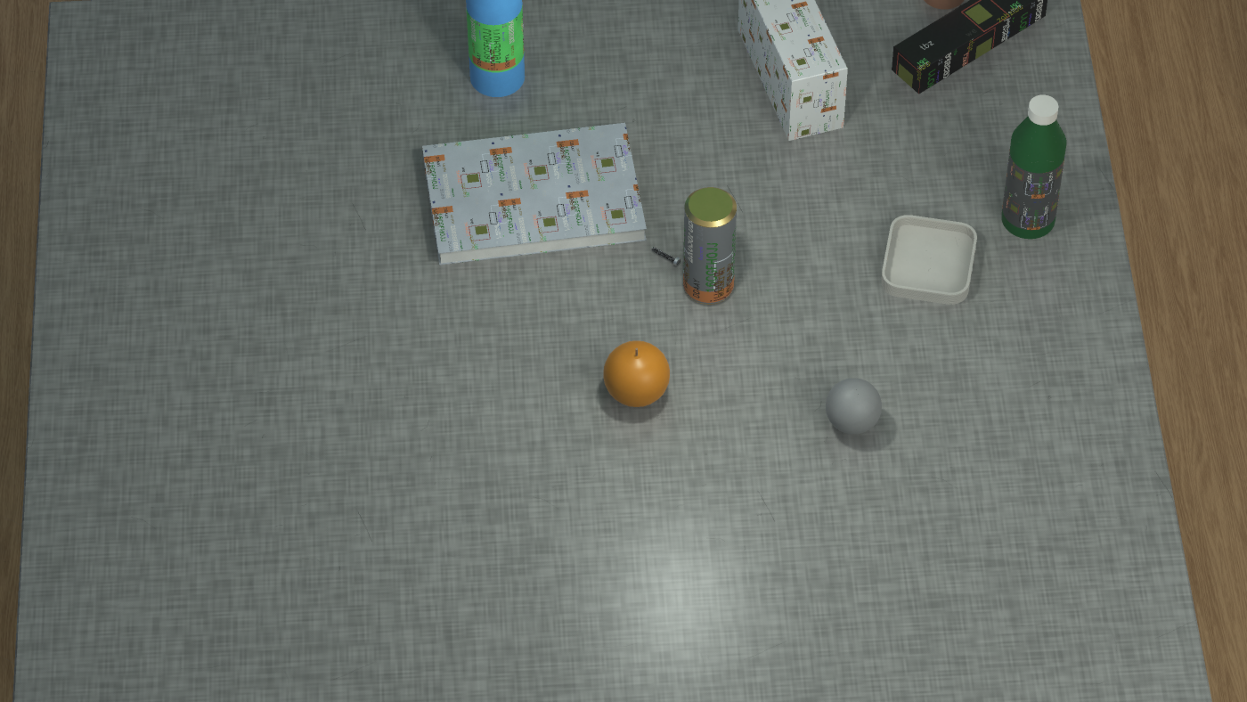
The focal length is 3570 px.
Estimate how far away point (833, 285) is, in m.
3.722
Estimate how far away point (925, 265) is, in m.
3.735
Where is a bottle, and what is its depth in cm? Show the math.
Location: (1034, 171)
Edges: (1008, 163), (1061, 170)
Apparent span = √((1061 - 1008)² + (170 - 163)²) = 53 px
Physical span ≈ 5.5 cm
Distance = focal length × physical span / apparent span = 3570 × 5.5 / 53 = 370.5 cm
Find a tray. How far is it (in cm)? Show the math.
Location: (929, 259)
Edges: (885, 253), (972, 265)
Apparent span = √((972 - 885)² + (265 - 253)²) = 88 px
Physical span ≈ 9.1 cm
Distance = focal length × physical span / apparent span = 3570 × 9.1 / 88 = 369.2 cm
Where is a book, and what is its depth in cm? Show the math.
Location: (533, 193)
Edges: (430, 205), (636, 181)
Apparent span = √((636 - 430)² + (205 - 181)²) = 207 px
Physical span ≈ 22.0 cm
Distance = focal length × physical span / apparent span = 3570 × 22.0 / 207 = 379.4 cm
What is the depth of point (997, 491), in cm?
356.2
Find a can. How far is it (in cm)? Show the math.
Location: (709, 245)
Edges: (684, 245), (735, 246)
Apparent span = √((735 - 684)² + (246 - 245)²) = 51 px
Physical span ≈ 5.2 cm
Distance = focal length × physical span / apparent span = 3570 × 5.2 / 51 = 364.0 cm
